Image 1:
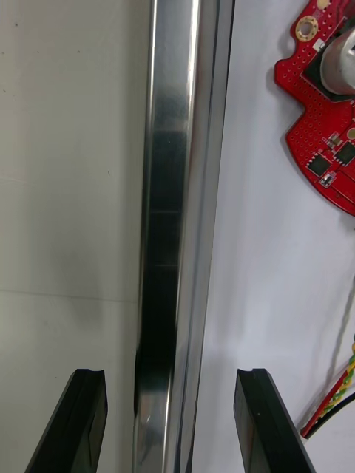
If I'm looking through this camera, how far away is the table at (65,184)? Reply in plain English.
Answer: It's about 0.101 m away.
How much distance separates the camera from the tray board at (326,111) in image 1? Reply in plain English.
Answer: It's 0.089 m away.
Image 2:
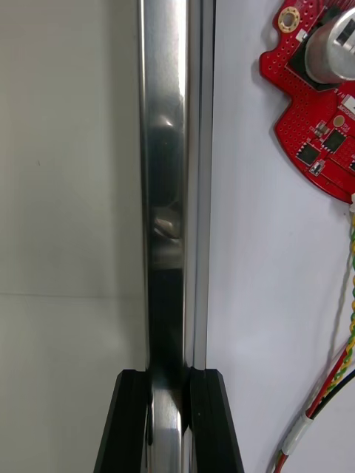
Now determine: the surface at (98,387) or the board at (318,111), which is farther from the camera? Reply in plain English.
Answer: That's the surface at (98,387).
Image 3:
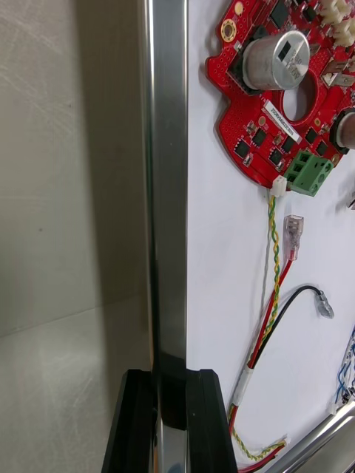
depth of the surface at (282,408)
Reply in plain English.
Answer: Around 0.201 m.
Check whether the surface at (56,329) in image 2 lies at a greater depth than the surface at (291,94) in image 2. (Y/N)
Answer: Y
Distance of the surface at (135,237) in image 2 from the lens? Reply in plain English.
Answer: The surface at (135,237) in image 2 sits about 0.103 m away.
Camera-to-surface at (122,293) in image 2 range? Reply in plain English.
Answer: The camera is 0.108 m from the surface at (122,293) in image 2.
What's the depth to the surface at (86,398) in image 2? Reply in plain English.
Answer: Looks like 0.123 m.
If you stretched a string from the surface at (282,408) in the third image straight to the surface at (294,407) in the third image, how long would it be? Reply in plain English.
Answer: Roughly 0.017 m in a straight line.
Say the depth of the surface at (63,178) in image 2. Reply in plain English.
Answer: I'd estimate 0.096 m.
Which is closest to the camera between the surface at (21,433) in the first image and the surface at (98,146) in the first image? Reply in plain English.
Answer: The surface at (98,146) in the first image is the nearer one.
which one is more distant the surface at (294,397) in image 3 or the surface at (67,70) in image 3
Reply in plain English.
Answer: Looks like the surface at (294,397) in image 3.
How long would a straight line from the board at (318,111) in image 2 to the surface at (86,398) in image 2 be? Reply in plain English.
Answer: approx 0.141 m
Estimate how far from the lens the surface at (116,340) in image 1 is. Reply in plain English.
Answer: Close to 0.119 m.
